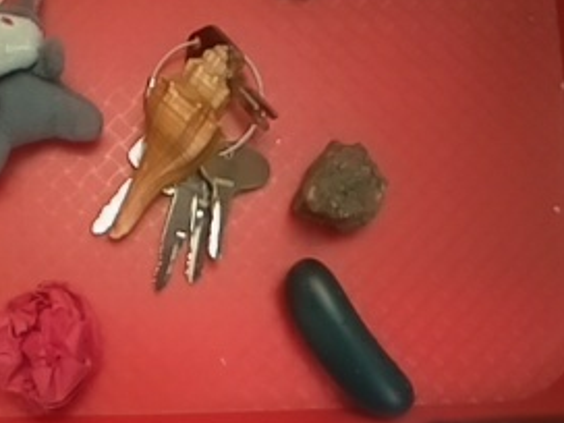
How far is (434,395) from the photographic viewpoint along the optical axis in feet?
0.994

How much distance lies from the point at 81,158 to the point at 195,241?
0.061m

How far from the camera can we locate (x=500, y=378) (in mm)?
312

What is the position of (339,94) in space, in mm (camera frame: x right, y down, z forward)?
(25, -52, 318)

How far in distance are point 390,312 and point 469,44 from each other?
12.7 cm

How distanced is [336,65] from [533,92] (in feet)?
0.302

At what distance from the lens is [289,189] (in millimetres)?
306

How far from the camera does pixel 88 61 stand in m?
0.297

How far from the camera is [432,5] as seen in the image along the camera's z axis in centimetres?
33.4

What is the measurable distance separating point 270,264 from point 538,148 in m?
0.134

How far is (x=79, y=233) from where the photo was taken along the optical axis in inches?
11.20

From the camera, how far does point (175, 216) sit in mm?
290

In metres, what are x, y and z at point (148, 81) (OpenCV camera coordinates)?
(-0.055, -0.055, 0.291)

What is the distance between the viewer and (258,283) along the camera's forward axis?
0.297 m

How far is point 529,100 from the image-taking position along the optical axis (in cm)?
33.7

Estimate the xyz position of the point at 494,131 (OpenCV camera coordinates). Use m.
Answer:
(0.095, -0.035, 0.330)

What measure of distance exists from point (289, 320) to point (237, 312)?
22 mm

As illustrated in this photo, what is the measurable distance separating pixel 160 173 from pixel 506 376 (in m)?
0.175
